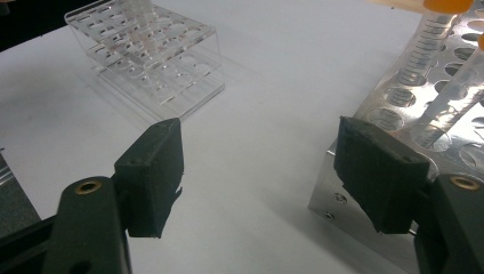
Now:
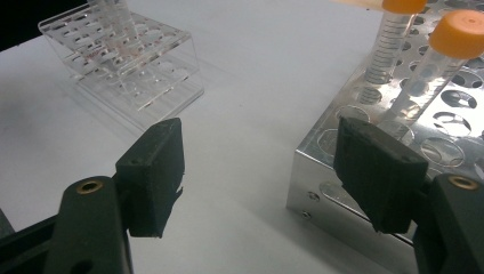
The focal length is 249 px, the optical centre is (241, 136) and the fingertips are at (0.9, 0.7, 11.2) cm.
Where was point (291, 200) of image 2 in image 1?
[314, 201]
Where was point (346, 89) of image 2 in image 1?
[378, 91]
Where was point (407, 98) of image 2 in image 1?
[445, 102]
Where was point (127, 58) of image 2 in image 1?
[151, 52]
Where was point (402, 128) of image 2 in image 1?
[437, 132]
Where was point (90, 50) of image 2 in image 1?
[114, 42]
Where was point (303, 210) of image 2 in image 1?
[326, 211]
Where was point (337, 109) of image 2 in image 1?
[368, 111]
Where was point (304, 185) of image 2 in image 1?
[330, 186]
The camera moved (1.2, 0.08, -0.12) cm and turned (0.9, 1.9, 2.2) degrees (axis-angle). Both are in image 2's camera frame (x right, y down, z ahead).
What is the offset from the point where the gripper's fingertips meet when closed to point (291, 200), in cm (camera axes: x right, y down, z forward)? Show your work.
Same point in image 1: (314, 201)
Lens distortion: small
Corrected for the turn = (314, 201) rotated by (-0.9, -1.9, -2.2) degrees = (308, 202)
Parallax in x = 308 - 291 = 17 px
Pixels from centre = 308 - 241 = 67 px
Depth = (focal length × move right - pixels from centre × move ahead) / parallax = (249 × 1.2 - 67 × (-0.12)) / 17 = (298.8 - (-8.04)) / 17 = 306.84 / 17 = 18.0 cm
Right of the camera = (x - centre x) × depth / focal length = (291 - 241) × 18.0 / 249 = 3.6 cm
Down from the camera = (y - centre y) × depth / focal length = (200 - 136) × 18.0 / 249 = 4.6 cm
From the fingertips = (right, down, depth) - fingertips = (3.6, 4.6, 18.0) - (0.9, 0.7, 11.2) = (2.7, 3.9, 6.8) cm
If I closed now, would that point be between the fingertips? no
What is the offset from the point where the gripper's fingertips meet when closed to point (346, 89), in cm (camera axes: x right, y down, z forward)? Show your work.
Same point in image 1: (378, 91)
Lens distortion: small
Corrected for the turn = (378, 91) rotated by (-0.9, -1.9, -2.2) degrees = (365, 91)
Parallax in x = 365 - 346 = 19 px
Pixels from centre = 365 - 241 = 124 px
Depth = (focal length × move right - pixels from centre × move ahead) / parallax = (249 × 1.2 - 124 × (-0.12)) / 19 = (298.8 - (-14.88)) / 19 = 313.68 / 19 = 16.5 cm
Right of the camera = (x - centre x) × depth / focal length = (346 - 241) × 16.5 / 249 = 7.0 cm
Down from the camera = (y - centre y) × depth / focal length = (89 - 136) × 16.5 / 249 = -3.1 cm
From the fingertips = (right, down, depth) - fingertips = (7.0, -3.1, 16.5) - (0.9, 0.7, 11.2) = (6.1, -3.8, 5.3) cm
If I closed now, would that point be between the fingertips? no
